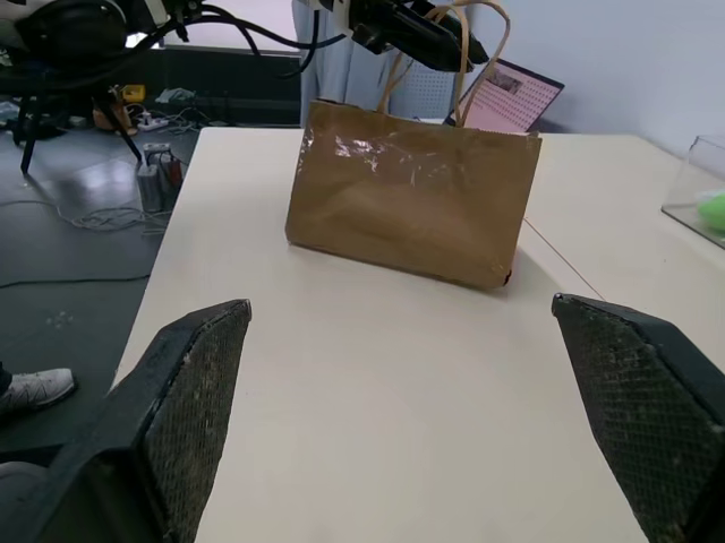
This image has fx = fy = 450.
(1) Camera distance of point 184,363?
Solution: 6.9 centimeters
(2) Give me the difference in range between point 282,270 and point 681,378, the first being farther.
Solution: 31.1 centimeters
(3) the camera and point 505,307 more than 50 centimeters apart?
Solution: no
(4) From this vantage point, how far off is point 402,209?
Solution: 37.7 centimeters
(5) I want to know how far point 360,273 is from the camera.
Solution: 38.3 centimeters
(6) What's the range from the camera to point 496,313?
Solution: 34.9 centimeters
